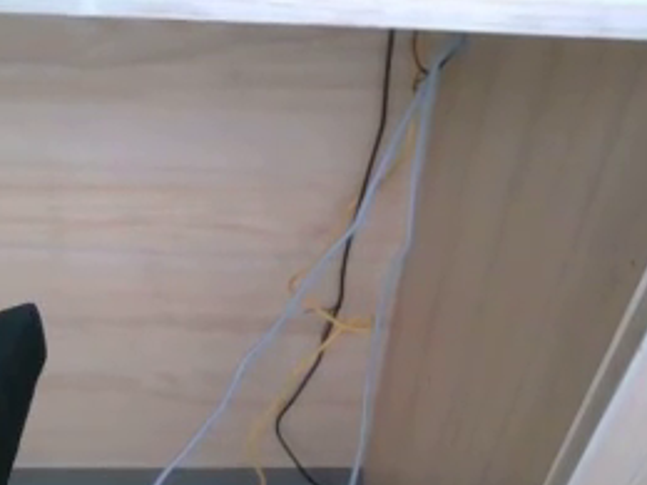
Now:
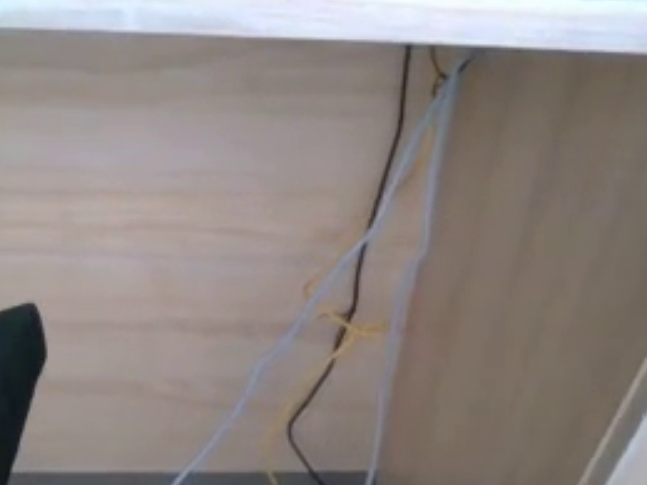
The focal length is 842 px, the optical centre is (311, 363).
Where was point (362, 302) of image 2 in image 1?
[347, 297]
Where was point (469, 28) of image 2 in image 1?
[422, 12]
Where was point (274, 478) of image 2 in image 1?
[262, 474]
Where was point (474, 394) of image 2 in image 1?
[455, 386]
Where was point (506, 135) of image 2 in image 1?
[485, 129]
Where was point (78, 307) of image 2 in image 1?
[69, 302]
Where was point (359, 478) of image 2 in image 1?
[344, 473]
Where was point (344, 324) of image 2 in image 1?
[330, 319]
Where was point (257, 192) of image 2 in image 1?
[243, 188]
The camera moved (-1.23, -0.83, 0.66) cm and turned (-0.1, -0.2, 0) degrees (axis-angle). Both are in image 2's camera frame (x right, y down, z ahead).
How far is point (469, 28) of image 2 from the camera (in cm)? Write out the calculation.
In image 1: (422, 12)
Lens distortion: small
With the camera's turn undone = (422, 12) rotated by (0.1, 0.2, 0) degrees = (425, 10)
Disparity in x = 425 - 469 = -44 px
Pixels from centre = 425 - 311 = 114 px
Depth = (focal length × move right - pixels from centre × move ahead) / disparity = (842 × (-1.23) - 114 × 0.66) / (-44) = (-1035.66 - 75.24) / (-44) = -1110.9 / (-44) = 25.2 cm
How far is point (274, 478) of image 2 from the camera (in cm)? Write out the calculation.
In image 1: (262, 474)
Lens distortion: small
With the camera's turn undone = (262, 474) rotated by (0.1, 0.2, 0) degrees = (265, 472)
Disparity in x = 265 - 274 = -9 px, too small to triangulate
Estimated depth ≈ 126.4 cm
